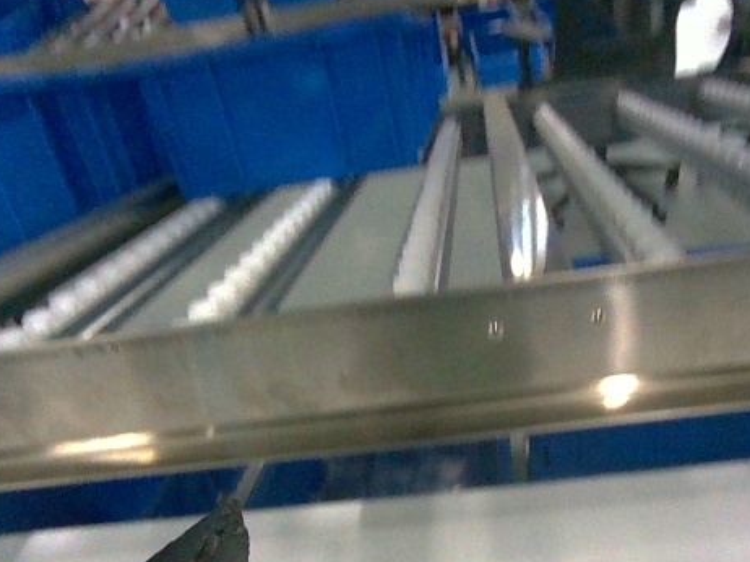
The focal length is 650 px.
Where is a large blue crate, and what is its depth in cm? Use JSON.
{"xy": [353, 86], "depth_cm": 79.6}
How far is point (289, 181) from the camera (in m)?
0.858
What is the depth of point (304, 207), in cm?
74.6
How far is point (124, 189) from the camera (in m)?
0.870
